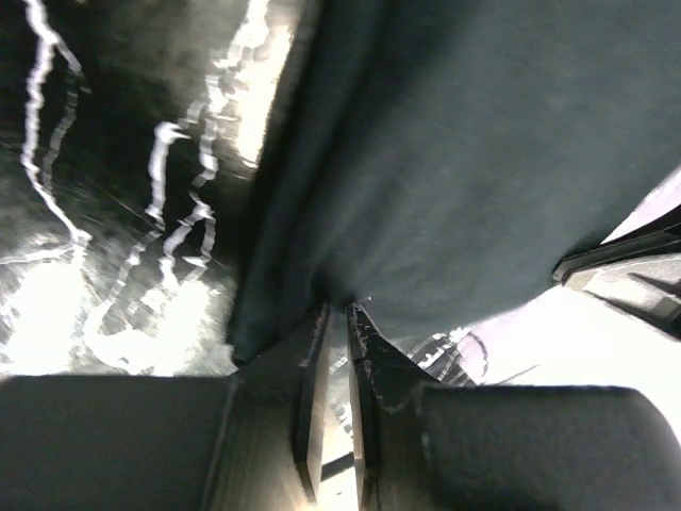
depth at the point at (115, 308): 4.0 in
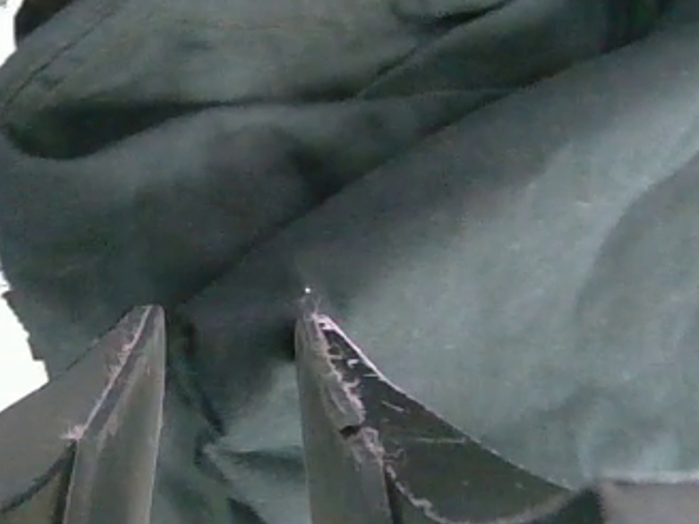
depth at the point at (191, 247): 6.7 in
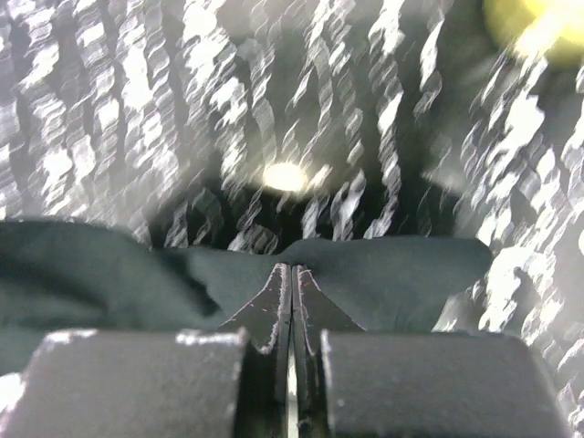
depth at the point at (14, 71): 20.1 in
